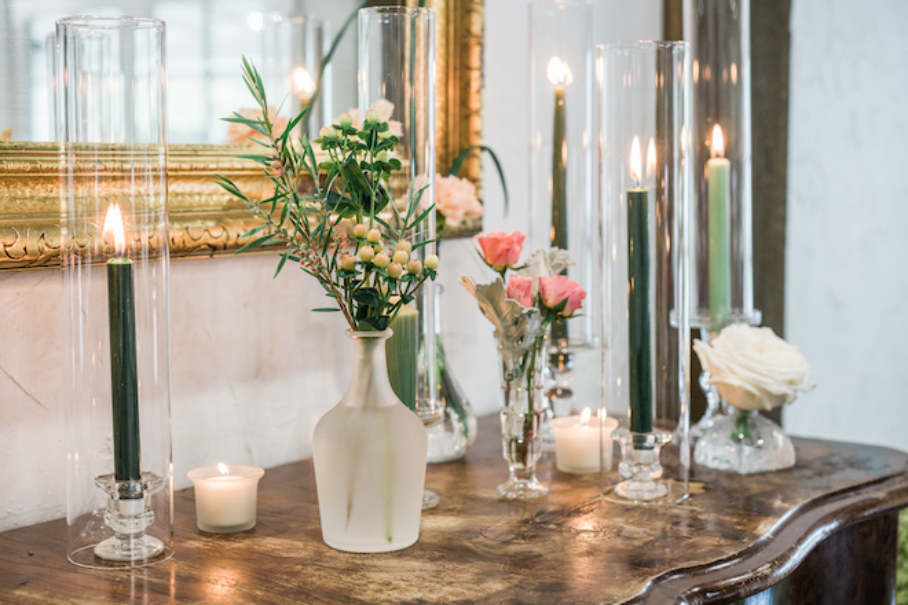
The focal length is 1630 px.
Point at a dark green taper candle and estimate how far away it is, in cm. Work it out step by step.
Location: (639, 300)
Edges: (636, 138), (641, 432)
Span in pixels = sqrt((641 - 636)**2 + (432 - 138)**2) = 294 px
Physical span ~ 27.6 cm
Depth = focal length * physical span / span in pixels = 1630 * 27.6 / 294 = 153.0 cm
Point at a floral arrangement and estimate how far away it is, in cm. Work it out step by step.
Location: (337, 211)
Edges: (244, 59), (401, 307)
Span in pixels = sqrt((401 - 244)**2 + (307 - 59)**2) = 294 px
Physical span ~ 25.1 cm
Depth = focal length * physical span / span in pixels = 1630 * 25.1 / 294 = 139.2 cm
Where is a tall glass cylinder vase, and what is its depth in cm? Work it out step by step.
Location: (114, 289)
Edges: (110, 17), (123, 565)
Span in pixels = sqrt((123 - 110)**2 + (565 - 17)**2) = 548 px
Physical span ~ 44.3 cm
Depth = focal length * physical span / span in pixels = 1630 * 44.3 / 548 = 131.8 cm
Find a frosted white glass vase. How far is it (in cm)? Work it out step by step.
Location: (370, 459)
Edges: (370, 333), (370, 550)
Span in pixels = 550 - 333 = 217 px
Physical span ~ 18.1 cm
Depth = focal length * physical span / span in pixels = 1630 * 18.1 / 217 = 136.0 cm
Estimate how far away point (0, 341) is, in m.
1.406
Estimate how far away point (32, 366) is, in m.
1.433
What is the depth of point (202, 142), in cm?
154.4
